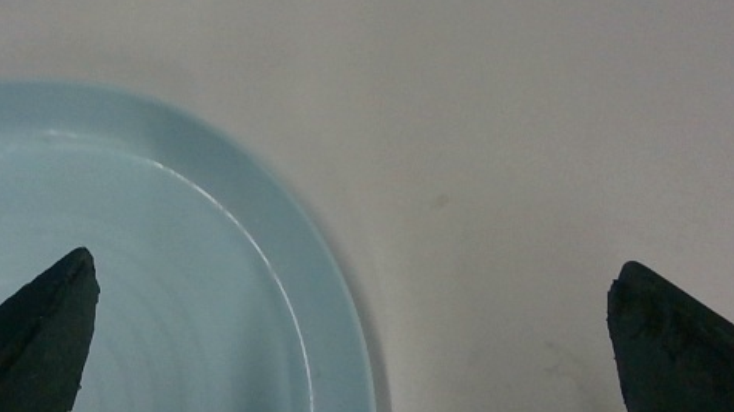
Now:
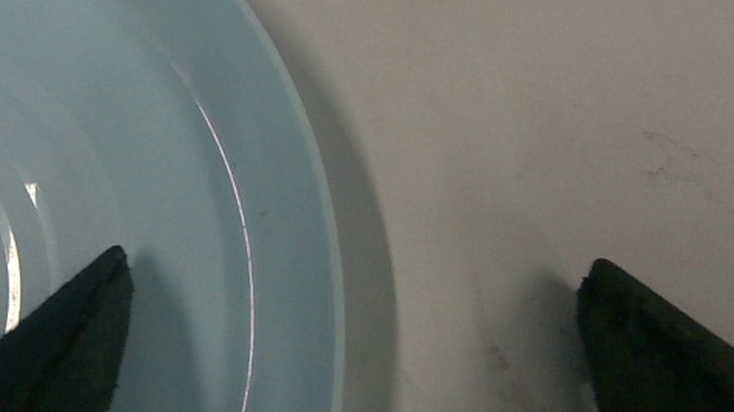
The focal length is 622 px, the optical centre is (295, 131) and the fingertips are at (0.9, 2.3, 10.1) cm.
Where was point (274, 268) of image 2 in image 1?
[324, 410]
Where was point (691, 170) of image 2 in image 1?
[571, 370]
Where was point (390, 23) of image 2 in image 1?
[401, 253]
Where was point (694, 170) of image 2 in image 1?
[573, 370]
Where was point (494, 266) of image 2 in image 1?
out of view
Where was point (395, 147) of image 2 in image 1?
[399, 336]
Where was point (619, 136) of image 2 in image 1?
[531, 343]
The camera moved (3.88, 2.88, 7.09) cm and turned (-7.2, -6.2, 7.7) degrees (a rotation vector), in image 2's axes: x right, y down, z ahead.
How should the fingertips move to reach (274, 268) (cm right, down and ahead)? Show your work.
In image 1: (324, 410)
Lens distortion: small
Corrected for the turn = (324, 410) rotated by (7.2, 6.2, -7.7) degrees = (420, 313)
Shift in x = 420 − 274 = 146 px
Pixels from centre = 420 − 295 = 125 px
Depth = (focal length × move right − pixels from centre × move ahead) / shift = (622 × 3.88 − 125 × 7.09) / 146 = (2413.36 − 886.25) / 146 = 1527.11 / 146 = 10.5 cm
Right of the camera = (x − centre x) × depth / focal length = (274 − 295) × 10.5 / 622 = -0.4 cm
Down from the camera = (y − centre y) × depth / focal length = (268 − 131) × 10.5 / 622 = 2.3 cm
Offset = (right, down, depth) − fingertips = (-0.4, 2.3, 10.5) − (0.9, 2.3, 10.1) = (-1.3, 0.0, 0.4) cm
Between the fingers? yes
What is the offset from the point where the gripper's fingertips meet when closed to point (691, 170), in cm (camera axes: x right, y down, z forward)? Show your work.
In image 1: (571, 370)
Lens distortion: small
Corrected for the turn = (571, 370) rotated by (7.2, 6.2, -7.7) degrees = (669, 251)
Shift in y = 251 − 170 = 81 px
Pixels from centre = 251 − 131 = 120 px
Depth = (focal length × move down − pixels from centre × move ahead) / shift = (622 × 2.88 − 120 × 7.09) / 81 = (1791.36 − 850.8) / 81 = 940.56 / 81 = 11.6 cm
Right of the camera = (x − centre x) × depth / focal length = (691 − 295) × 11.6 / 622 = 7.4 cm
Down from the camera = (y − centre y) × depth / focal length = (170 − 131) × 11.6 / 622 = 0.7 cm
Offset = (right, down, depth) − fingertips = (7.4, 0.7, 11.6) − (0.9, 2.3, 10.1) = (6.5, -1.6, 1.5) cm
Between the fingers? no
